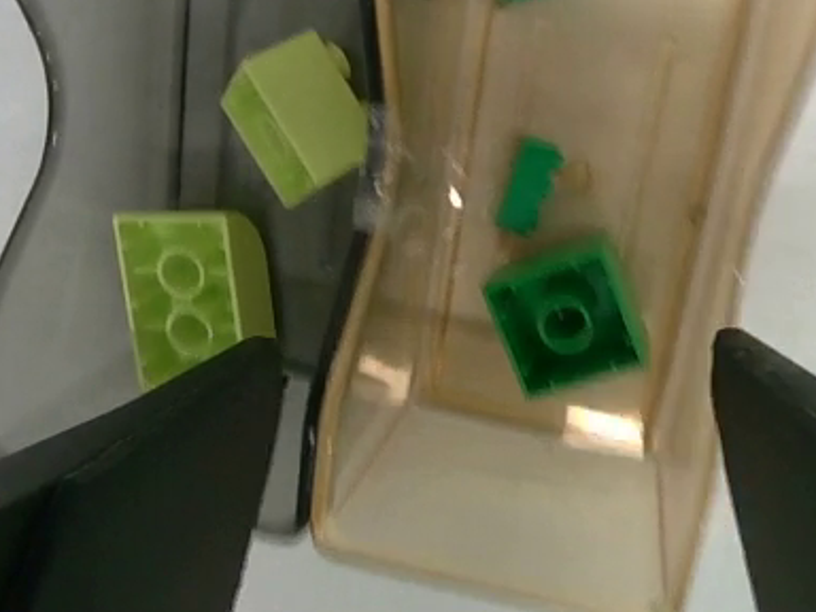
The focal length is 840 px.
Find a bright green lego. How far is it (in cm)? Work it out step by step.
Location: (192, 266)
Edges: (125, 302), (268, 279)
Span in pixels = √((268 - 125)² + (302 - 279)²) = 145 px
Real span ≈ 3.6 cm
Depth = focal length · real span / span in pixels = 840 · 3.6 / 145 = 20.9 cm
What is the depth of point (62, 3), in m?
0.183
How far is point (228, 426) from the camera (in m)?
0.124
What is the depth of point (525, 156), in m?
0.209
